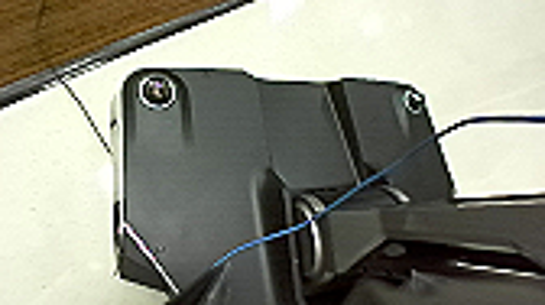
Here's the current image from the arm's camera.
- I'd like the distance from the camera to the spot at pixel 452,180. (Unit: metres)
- 0.638 metres, roughly.
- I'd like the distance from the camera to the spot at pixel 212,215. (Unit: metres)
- 0.424 metres, roughly.
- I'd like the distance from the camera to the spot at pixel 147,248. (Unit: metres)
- 0.387 metres, roughly.
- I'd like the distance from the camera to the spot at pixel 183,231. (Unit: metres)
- 0.408 metres, roughly.
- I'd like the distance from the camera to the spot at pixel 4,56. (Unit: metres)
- 0.628 metres, roughly.
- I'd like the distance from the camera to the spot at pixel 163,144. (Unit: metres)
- 0.438 metres, roughly.
